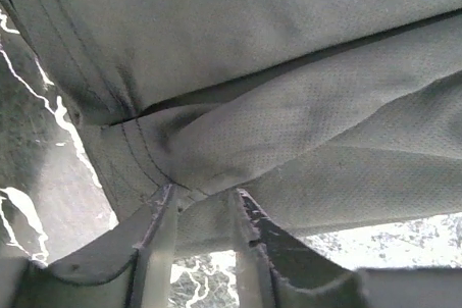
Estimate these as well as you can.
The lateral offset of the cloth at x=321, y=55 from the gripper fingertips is 0.045 m right.
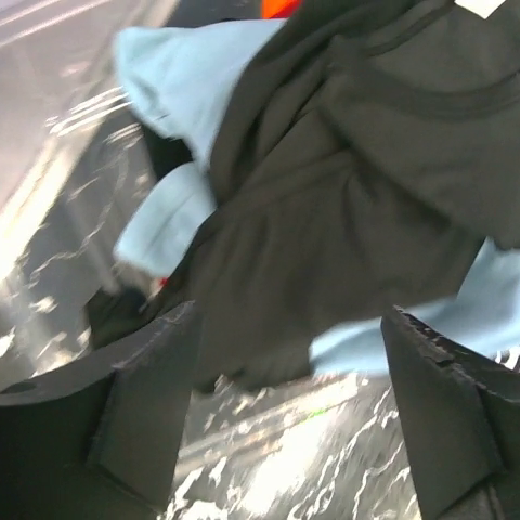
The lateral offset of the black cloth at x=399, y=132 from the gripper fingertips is 0.053 m right.
